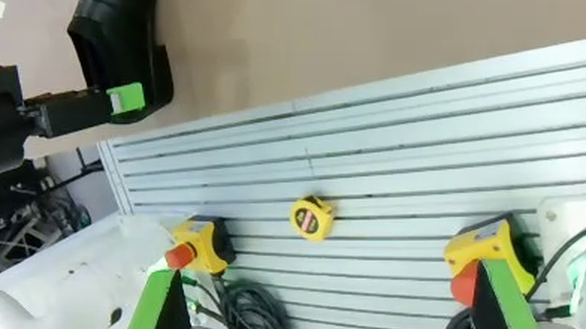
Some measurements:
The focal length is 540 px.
If a scanner swept across the photo starting from its right edge, which would it reach first, the shoe at column 114, row 21 or the yellow tape measure at column 313, row 216? Format: JSON -> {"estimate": "the yellow tape measure"}
Putting the yellow tape measure at column 313, row 216 and the shoe at column 114, row 21 in a lunchbox without changing their sideways order in the image, on which side does the yellow tape measure at column 313, row 216 end up: left or right? Format: JSON -> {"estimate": "right"}
